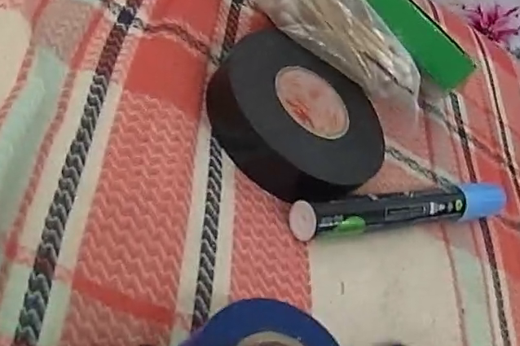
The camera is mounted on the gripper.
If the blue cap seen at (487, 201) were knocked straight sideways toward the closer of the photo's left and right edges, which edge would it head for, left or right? right
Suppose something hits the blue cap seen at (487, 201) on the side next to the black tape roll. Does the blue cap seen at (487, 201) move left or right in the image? right
